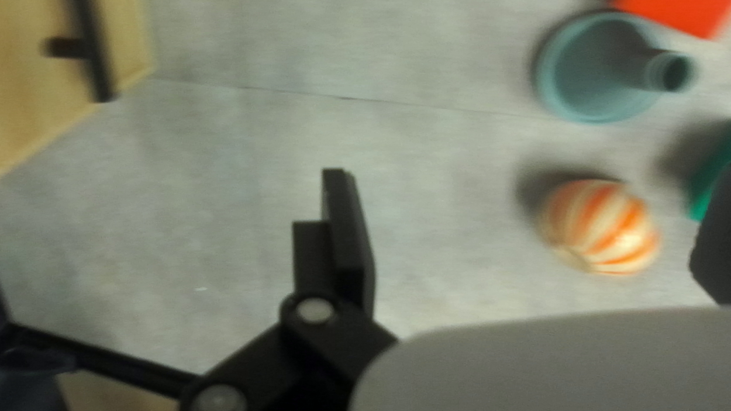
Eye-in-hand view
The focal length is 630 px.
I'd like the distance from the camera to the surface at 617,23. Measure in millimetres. Along the camera's viewing axis, the surface at 617,23 is 290 millimetres out.
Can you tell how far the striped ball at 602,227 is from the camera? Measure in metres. Looking through the camera, the striped ball at 602,227 is about 0.305 metres away.
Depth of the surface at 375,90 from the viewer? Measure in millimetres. Along the camera's viewing axis, the surface at 375,90 is 353 millimetres out.
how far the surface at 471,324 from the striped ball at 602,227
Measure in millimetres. As the crow flies, the surface at 471,324 to the striped ball at 602,227 is 146 millimetres.
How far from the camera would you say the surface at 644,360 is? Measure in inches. The camera is separated from the surface at 644,360 by 3.2 inches.
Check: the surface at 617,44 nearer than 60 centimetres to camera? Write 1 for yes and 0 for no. 1
